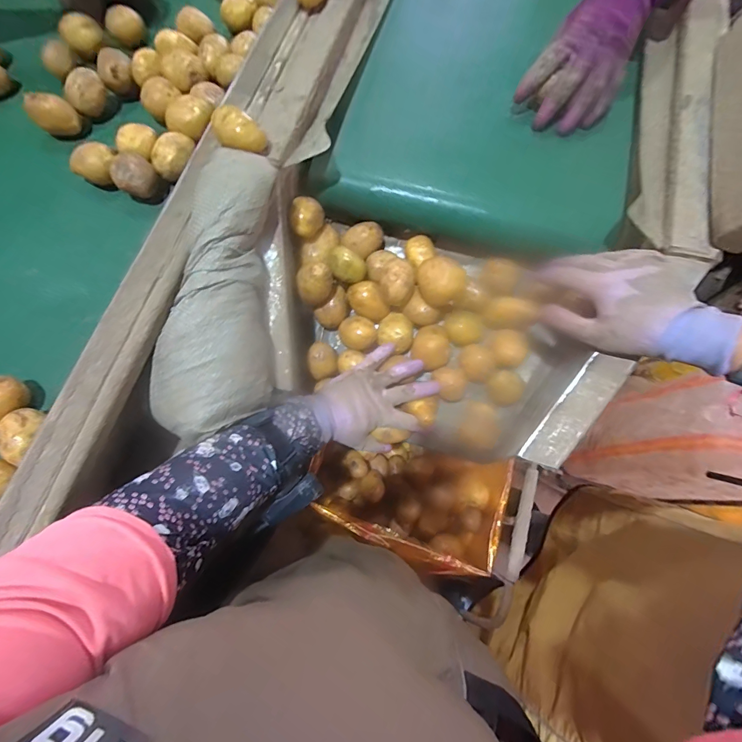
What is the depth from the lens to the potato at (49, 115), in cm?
47.5
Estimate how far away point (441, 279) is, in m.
0.431
